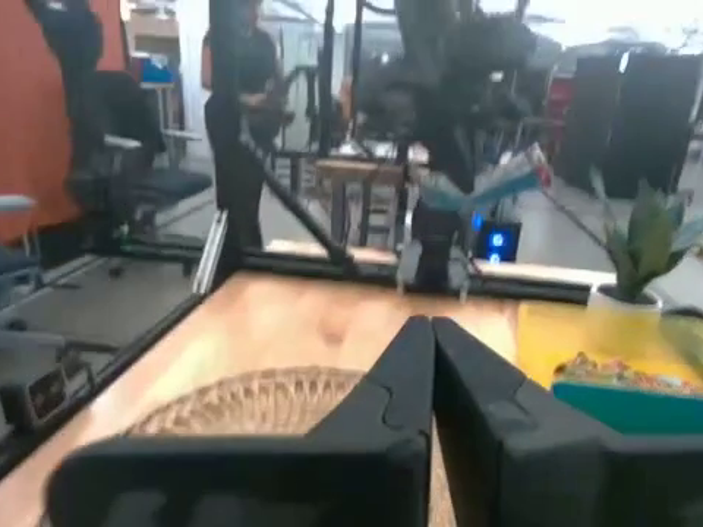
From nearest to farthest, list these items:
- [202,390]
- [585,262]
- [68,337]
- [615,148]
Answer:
[202,390] < [68,337] < [585,262] < [615,148]

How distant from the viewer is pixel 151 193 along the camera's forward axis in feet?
9.12

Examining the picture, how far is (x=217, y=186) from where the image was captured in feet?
2.68

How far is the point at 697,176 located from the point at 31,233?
5.91 metres

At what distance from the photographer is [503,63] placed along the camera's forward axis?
0.40 metres

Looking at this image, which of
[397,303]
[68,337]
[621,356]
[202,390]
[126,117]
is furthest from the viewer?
[126,117]

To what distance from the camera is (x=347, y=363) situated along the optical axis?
595mm

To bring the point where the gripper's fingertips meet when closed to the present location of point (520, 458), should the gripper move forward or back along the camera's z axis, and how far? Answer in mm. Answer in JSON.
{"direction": "back", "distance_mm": 56}

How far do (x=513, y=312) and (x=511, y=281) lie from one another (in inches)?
3.92

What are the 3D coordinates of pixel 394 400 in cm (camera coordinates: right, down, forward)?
(0.6, 1.9, 6.6)

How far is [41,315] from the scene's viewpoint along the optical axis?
240.2 centimetres

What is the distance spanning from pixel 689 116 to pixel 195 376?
574.3 centimetres

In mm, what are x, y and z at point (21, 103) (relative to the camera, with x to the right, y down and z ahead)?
(-1620, -789, 2411)

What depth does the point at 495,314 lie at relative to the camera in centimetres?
73.9

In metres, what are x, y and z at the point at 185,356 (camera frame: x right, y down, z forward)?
(-0.206, 0.116, 0.601)

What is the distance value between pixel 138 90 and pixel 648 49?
15.913 feet

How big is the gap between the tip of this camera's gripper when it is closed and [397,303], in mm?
658

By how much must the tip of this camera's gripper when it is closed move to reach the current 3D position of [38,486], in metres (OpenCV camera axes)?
(-0.276, 0.167, 0.297)

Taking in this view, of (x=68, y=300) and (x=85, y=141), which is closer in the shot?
(x=85, y=141)

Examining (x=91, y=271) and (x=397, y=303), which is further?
(x=91, y=271)

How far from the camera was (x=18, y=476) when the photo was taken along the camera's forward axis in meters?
0.41

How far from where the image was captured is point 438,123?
0.45 m

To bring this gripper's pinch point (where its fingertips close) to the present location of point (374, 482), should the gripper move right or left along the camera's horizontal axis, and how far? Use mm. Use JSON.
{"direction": "left", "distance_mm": 17}

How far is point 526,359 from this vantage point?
61.2 centimetres

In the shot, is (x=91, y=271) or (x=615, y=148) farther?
(x=615, y=148)

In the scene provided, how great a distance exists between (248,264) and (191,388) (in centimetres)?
35.3

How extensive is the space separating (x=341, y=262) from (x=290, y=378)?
0.31 m
